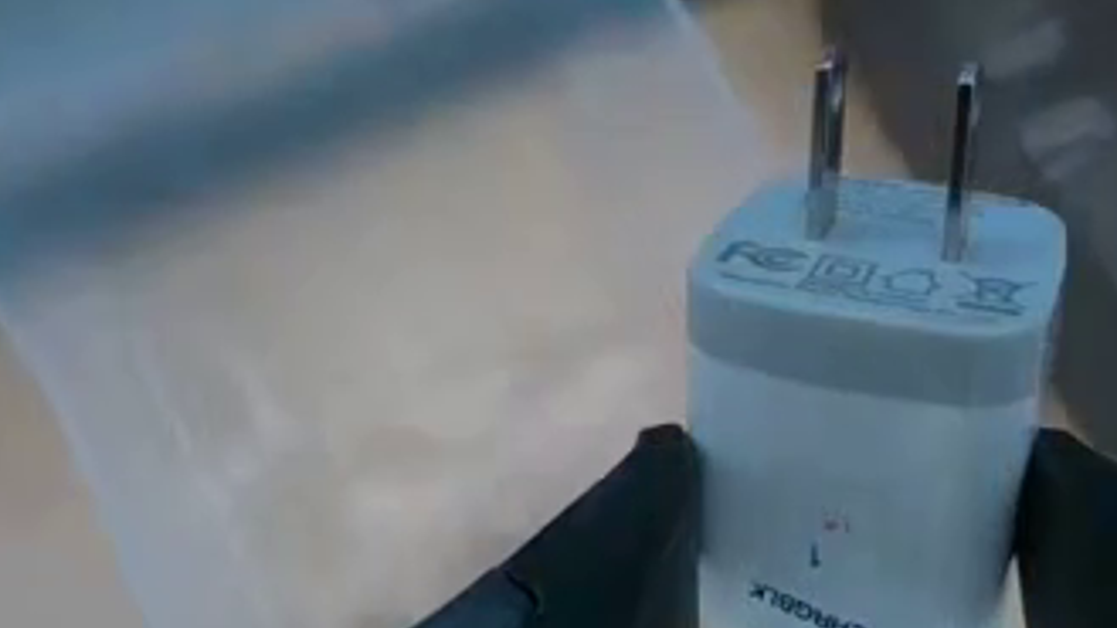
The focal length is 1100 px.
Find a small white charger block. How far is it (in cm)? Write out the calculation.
Pixel: (867, 429)
Edges: (692, 330), (1037, 402)
Apparent size = √((1037 − 692)² + (402 − 330)²) = 352 px
Real size ≈ 3.0 cm
Distance from the camera = focal length × real size ÷ apparent size = 1100 × 3.0 ÷ 352 = 9.4 cm
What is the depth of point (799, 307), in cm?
9.1
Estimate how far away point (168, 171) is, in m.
0.257
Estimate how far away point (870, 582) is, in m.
0.097
